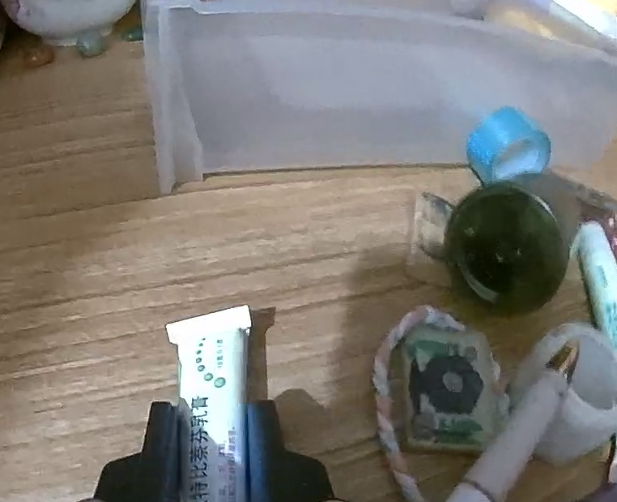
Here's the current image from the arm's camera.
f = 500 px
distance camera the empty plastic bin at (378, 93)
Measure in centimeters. 19.5 centimeters
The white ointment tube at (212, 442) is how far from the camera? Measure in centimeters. 10.3 centimeters
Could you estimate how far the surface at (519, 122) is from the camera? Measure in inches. 8.7 inches
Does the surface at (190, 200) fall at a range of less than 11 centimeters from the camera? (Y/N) N
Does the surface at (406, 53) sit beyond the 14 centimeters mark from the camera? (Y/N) Y
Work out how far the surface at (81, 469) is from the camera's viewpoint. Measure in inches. 4.3 inches
